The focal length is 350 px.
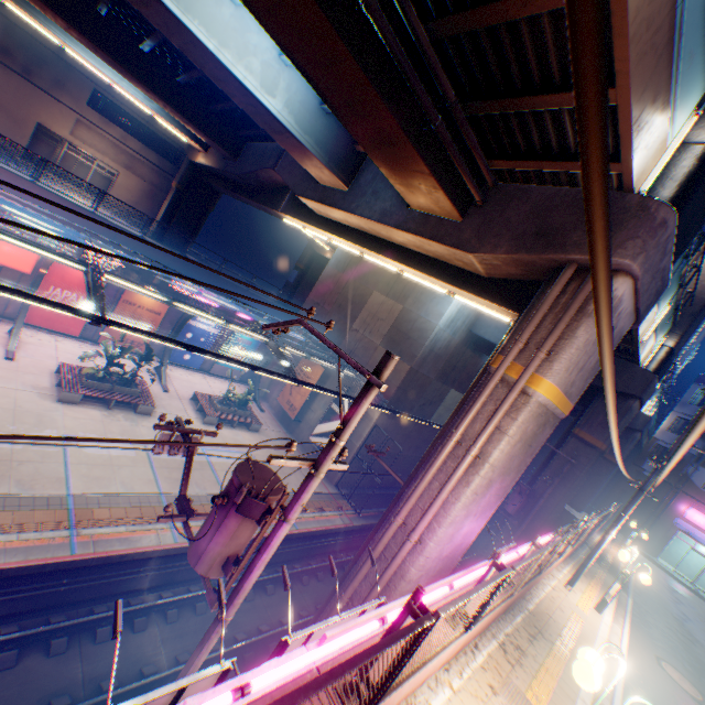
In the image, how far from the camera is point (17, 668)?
840 centimetres

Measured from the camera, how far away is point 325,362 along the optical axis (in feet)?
62.3

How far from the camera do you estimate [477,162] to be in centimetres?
876

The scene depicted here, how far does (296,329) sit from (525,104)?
19.8 m

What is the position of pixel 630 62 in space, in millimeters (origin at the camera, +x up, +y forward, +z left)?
(4268, 5184, -4090)

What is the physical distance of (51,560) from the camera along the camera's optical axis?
9.70 meters

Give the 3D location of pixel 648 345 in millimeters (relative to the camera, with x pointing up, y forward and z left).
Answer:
(340, 16750, -14054)

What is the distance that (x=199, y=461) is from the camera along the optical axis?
17109 millimetres

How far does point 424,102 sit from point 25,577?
15.2m

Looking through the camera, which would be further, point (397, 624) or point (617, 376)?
point (617, 376)

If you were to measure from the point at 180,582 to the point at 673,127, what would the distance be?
18.8 metres

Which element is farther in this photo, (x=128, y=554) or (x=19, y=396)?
(x=19, y=396)

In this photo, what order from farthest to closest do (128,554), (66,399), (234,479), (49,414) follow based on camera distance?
(66,399) > (49,414) > (128,554) > (234,479)

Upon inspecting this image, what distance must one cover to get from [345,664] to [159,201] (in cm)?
4469

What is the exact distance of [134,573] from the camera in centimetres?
1149

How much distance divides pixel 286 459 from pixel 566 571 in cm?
1448

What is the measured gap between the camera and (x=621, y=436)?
28.4 m

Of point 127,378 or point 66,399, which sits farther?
point 127,378

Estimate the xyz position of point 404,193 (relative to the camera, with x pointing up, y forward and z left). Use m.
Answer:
(4.72, 10.45, -1.55)

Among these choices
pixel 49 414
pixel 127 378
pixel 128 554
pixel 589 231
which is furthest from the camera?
pixel 127 378

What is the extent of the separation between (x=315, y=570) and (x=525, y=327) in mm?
14850

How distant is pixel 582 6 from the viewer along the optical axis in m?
0.40

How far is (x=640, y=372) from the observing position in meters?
17.5
